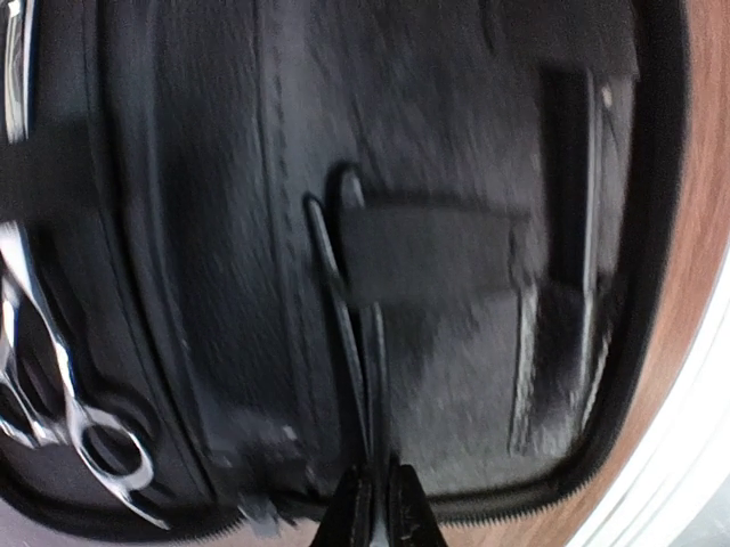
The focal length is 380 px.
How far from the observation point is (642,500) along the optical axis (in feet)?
0.472

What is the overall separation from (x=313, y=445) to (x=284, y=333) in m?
0.032

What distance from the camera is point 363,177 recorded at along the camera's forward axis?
2.66 inches

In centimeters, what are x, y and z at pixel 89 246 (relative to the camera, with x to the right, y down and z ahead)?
(-5.8, -0.8, 6.4)

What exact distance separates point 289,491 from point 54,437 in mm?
73

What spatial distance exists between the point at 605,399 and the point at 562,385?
22 mm

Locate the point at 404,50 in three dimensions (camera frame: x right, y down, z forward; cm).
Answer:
(0.5, -4.2, 6.0)

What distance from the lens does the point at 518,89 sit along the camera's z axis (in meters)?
0.065

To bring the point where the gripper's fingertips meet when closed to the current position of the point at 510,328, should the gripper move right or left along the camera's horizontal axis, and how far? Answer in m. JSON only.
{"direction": "right", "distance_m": 0.030}

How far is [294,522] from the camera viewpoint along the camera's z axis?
10.0 cm

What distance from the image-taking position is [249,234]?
0.228 feet

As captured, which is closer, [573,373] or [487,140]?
[487,140]

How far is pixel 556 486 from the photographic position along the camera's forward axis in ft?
0.350

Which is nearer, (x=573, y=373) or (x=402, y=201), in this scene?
(x=402, y=201)

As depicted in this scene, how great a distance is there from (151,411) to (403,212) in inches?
2.94

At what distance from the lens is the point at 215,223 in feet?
0.222

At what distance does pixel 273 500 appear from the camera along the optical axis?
0.095 metres

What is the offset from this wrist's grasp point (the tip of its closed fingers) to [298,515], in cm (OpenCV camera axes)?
(-2.3, 1.5, 0.4)

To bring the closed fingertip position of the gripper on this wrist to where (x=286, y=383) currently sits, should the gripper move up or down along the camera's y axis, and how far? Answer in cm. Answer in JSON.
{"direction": "up", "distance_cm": 3.1}

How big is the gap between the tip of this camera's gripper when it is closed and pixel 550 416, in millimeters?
51

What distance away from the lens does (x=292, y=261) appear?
7.2 cm

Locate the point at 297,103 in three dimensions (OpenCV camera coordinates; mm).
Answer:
(-14, -32, 61)

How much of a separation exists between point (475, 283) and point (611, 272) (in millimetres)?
40

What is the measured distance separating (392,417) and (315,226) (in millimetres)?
49

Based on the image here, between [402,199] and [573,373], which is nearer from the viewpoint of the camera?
[402,199]
